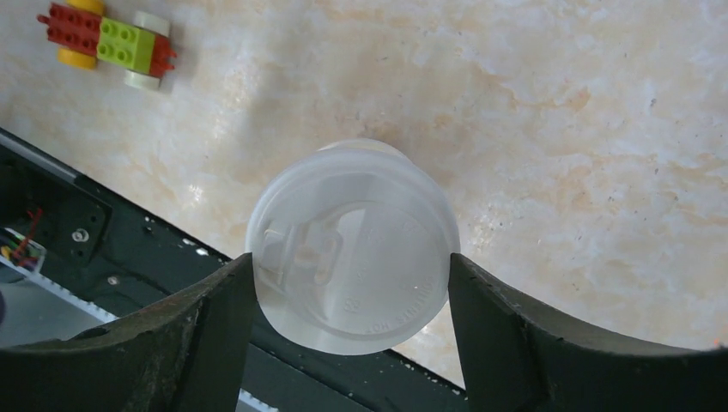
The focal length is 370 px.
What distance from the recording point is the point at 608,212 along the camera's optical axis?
31.7 centimetres

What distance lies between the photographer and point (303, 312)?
5.81 inches

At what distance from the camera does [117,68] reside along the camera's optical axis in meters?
0.34

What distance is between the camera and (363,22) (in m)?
0.31

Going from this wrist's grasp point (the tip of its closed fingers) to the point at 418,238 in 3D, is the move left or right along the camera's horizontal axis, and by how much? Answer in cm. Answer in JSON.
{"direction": "right", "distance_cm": 2.4}

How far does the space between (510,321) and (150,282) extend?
0.38 metres

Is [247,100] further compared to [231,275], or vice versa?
[247,100]

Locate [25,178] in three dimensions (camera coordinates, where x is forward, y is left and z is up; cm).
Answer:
(35.6, 32.9, 3.0)

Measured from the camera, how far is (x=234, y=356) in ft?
0.37

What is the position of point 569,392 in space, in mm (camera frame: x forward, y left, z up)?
(63, -35, -31)

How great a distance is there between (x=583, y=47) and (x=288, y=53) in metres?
0.24

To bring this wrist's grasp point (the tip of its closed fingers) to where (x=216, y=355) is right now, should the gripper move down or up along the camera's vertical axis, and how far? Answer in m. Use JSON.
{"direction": "down", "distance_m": 0.020}

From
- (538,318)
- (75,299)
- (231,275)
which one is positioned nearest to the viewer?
(538,318)

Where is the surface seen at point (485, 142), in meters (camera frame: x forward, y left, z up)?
(0.318, -0.104, 0.056)

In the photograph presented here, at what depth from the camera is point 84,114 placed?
0.35 m

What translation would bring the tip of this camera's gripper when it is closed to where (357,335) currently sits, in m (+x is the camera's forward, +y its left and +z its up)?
(0.002, -0.001, -0.031)

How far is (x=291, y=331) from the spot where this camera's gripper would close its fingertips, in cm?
3.9

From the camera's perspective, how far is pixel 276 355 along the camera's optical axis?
0.37m

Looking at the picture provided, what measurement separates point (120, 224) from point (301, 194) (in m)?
0.32

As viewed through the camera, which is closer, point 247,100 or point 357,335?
point 357,335

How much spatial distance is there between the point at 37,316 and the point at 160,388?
451 millimetres

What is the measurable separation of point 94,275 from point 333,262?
0.35 metres

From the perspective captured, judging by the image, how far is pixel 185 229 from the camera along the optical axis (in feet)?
1.19

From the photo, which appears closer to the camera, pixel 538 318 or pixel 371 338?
pixel 538 318

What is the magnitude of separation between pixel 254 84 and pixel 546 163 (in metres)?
0.26

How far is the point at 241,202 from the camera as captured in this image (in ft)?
1.15

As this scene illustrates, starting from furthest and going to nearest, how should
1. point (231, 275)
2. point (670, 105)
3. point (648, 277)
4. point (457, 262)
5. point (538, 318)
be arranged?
point (648, 277)
point (670, 105)
point (457, 262)
point (231, 275)
point (538, 318)
